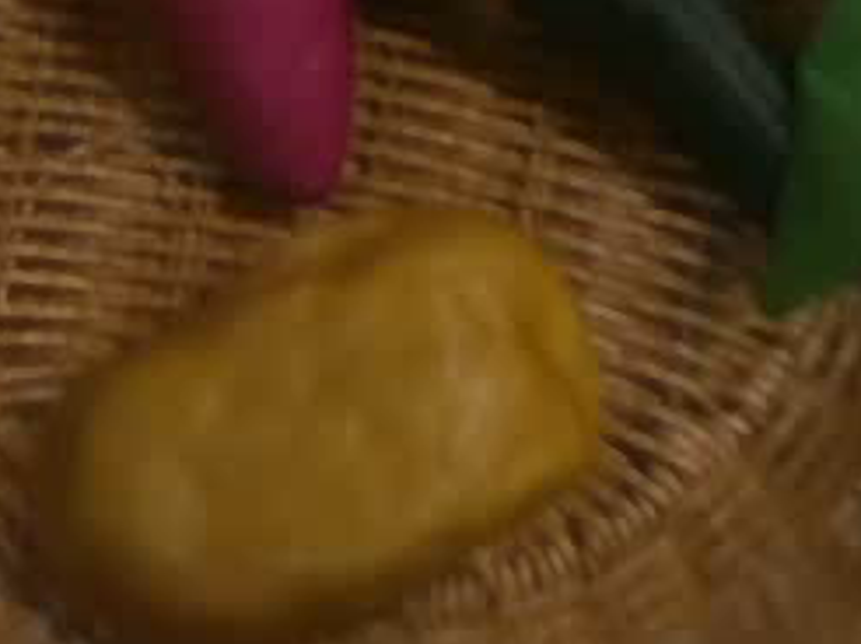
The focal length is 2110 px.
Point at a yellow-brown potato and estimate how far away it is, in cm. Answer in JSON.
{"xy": [355, 418], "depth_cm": 31.5}
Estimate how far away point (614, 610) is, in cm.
34.8
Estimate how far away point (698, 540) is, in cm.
35.1
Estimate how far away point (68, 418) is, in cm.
33.3
